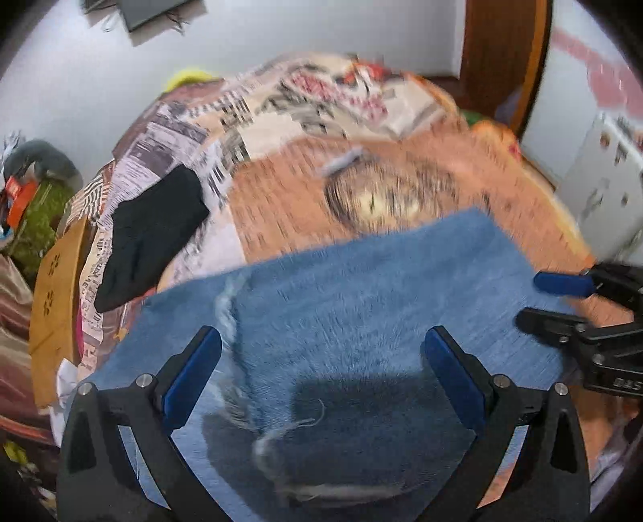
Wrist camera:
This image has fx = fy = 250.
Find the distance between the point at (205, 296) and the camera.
17.0 centimetres
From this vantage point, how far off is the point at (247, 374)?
13.6 centimetres
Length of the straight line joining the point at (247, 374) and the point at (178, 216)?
28.2 centimetres
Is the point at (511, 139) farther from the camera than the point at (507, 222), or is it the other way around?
the point at (511, 139)
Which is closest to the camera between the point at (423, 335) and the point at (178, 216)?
the point at (423, 335)
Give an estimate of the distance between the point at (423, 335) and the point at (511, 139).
45.1 centimetres
